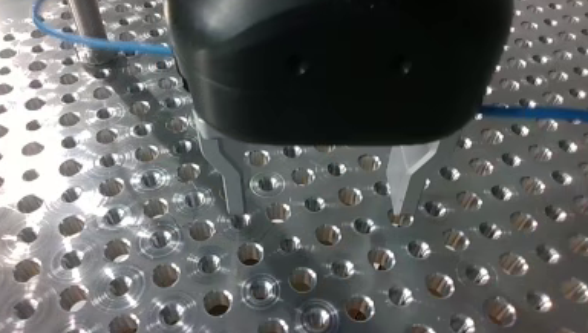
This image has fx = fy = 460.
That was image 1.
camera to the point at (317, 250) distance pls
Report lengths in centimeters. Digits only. 16.0
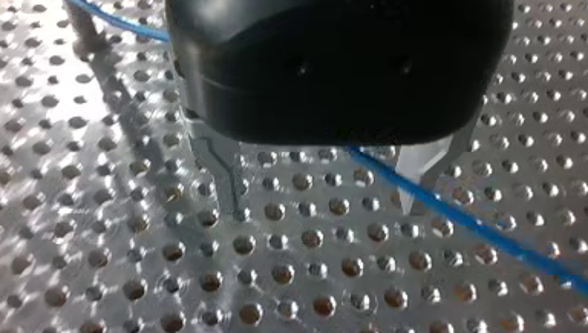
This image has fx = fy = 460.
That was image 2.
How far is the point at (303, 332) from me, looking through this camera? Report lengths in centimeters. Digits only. 17.2
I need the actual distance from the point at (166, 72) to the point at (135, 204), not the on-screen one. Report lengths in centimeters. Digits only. 7.8
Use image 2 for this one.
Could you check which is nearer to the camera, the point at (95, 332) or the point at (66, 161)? point at (95, 332)
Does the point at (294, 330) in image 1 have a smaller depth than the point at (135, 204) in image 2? Yes
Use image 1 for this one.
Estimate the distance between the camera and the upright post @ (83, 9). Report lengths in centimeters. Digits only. 20.6
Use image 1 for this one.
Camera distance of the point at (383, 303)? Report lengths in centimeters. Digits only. 14.9
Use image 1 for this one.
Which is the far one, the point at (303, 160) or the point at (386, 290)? point at (303, 160)
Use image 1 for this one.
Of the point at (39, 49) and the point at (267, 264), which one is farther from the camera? point at (39, 49)
